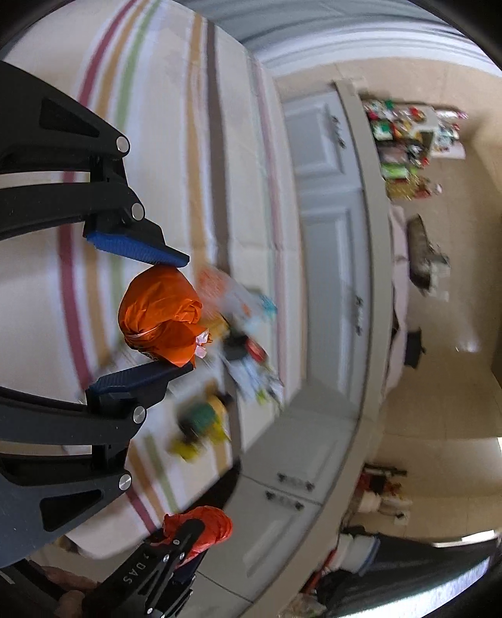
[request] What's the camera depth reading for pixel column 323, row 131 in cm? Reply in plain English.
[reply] 56.5 cm or so.
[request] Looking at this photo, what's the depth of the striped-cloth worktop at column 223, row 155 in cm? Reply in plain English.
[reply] Roughly 24.9 cm.
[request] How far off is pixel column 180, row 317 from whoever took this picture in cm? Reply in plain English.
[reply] It's about 10.8 cm away.
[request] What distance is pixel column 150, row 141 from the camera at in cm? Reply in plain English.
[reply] Maybe 16.7 cm.
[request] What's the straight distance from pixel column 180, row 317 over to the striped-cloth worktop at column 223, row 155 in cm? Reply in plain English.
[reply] roughly 24.4 cm
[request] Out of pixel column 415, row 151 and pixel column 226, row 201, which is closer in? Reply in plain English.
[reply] Pretty sure it's pixel column 226, row 201.
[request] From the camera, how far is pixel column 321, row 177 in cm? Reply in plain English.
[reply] 62.9 cm.
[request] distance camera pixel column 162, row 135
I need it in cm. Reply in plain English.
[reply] The depth is 17.5 cm.
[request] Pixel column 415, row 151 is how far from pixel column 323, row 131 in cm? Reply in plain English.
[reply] They're about 33.5 cm apart.
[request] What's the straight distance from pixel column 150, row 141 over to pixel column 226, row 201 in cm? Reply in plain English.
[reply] Just about 12.0 cm.
